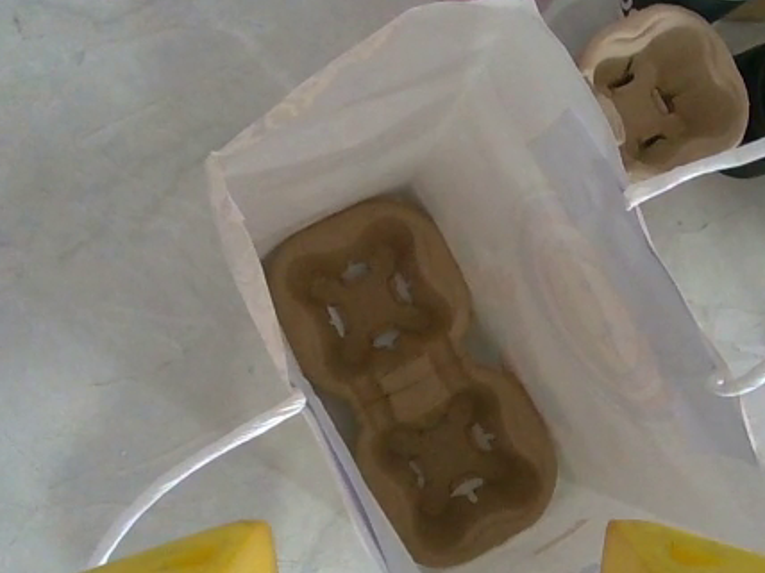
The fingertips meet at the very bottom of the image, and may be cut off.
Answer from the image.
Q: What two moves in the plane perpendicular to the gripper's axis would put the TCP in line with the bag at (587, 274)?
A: 6.1 cm to the right, 4.3 cm down.
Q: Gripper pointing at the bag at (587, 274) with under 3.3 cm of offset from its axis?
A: No.
